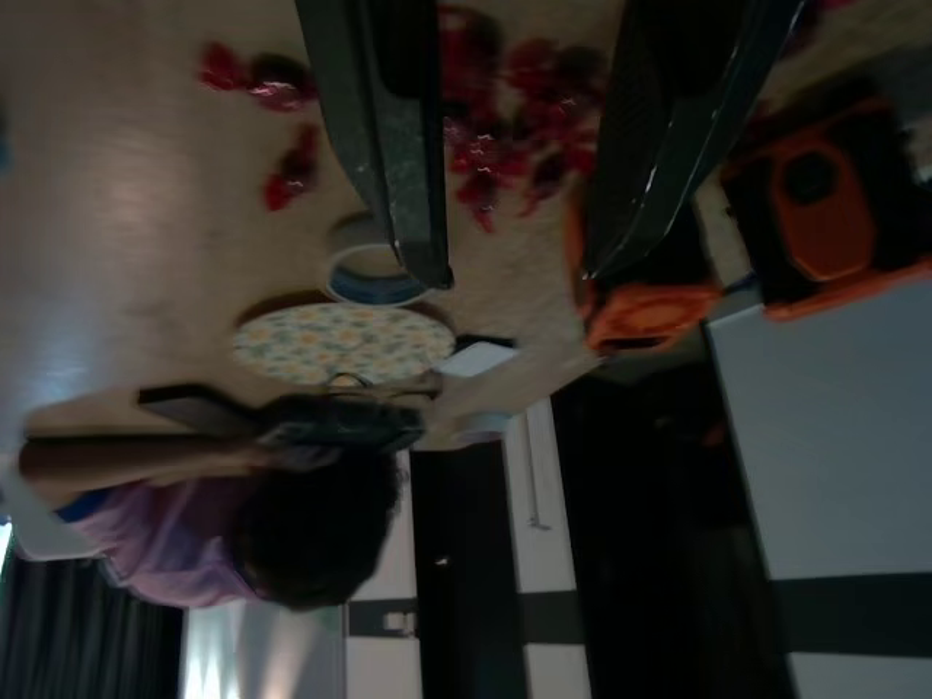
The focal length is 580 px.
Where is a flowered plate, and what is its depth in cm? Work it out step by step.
Location: (312, 342)
Endpoints: (235, 343), (453, 343)
Apparent span = 453 - 235 = 218 px
Real span ≈ 18.6 cm
Depth = focal length * real span / apparent span = 580 * 18.6 / 218 = 49.5 cm
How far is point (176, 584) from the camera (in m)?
0.858
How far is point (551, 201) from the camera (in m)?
0.341
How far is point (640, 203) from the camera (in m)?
0.081
